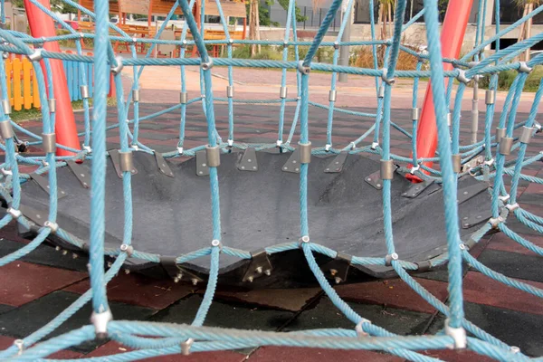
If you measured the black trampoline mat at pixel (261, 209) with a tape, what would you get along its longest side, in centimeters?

150.8 cm.

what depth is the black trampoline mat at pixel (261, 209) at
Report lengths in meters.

3.104 m.

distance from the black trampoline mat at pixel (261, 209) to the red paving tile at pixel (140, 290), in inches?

22.5 in.

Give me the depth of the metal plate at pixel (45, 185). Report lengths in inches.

113.2 in.

